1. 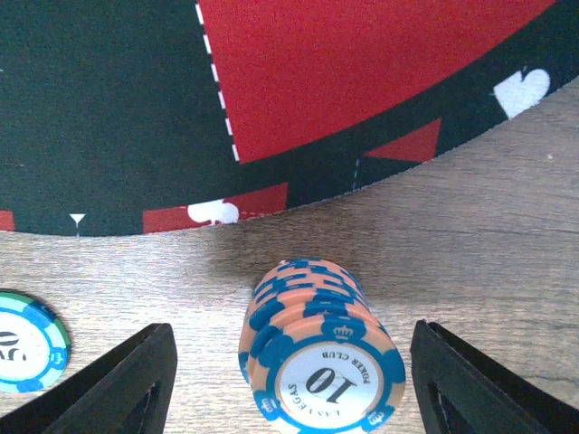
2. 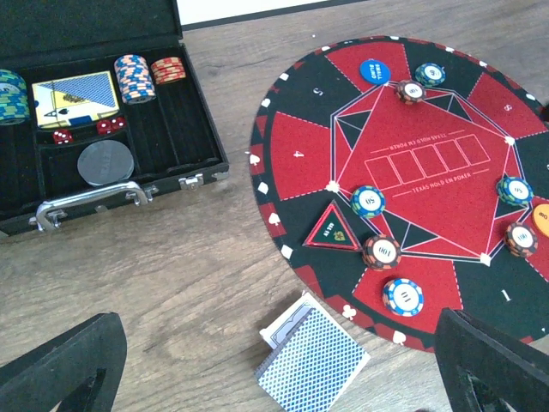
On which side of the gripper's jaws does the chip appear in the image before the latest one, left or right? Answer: Left
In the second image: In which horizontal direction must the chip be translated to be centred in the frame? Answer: Left
